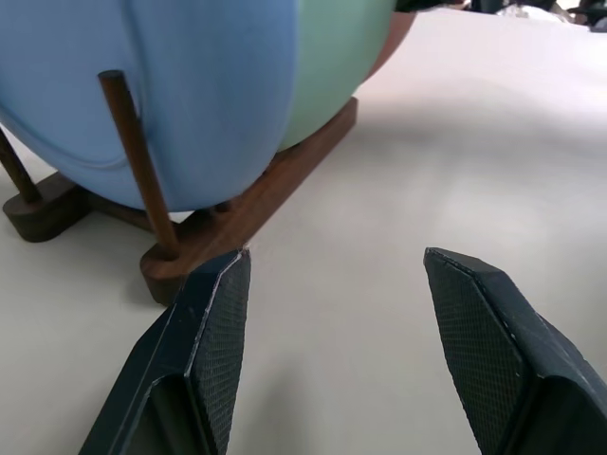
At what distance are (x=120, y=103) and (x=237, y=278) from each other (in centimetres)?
6.8

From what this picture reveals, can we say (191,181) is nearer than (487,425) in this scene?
No

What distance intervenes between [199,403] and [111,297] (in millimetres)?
135

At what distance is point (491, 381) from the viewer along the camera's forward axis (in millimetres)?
68

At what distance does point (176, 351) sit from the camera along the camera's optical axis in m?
0.062

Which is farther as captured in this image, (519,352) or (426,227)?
(426,227)

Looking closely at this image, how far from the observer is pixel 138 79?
0.118 m

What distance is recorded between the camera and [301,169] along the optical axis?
9.33 inches

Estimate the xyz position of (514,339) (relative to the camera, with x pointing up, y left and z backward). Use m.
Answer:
(-0.019, -0.035, -0.062)

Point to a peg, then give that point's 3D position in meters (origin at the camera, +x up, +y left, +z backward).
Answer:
(137, 162), at (0.023, 0.058, -0.129)

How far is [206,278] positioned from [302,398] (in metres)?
0.079

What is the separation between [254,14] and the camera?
104 mm

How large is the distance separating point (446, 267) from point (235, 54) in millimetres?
84

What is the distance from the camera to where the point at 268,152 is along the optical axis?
0.488ft

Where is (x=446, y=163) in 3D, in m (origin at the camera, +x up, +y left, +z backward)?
(0.046, -0.100, -0.262)

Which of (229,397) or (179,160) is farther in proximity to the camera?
(179,160)

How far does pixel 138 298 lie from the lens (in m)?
0.175

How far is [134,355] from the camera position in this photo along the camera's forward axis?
0.062 metres
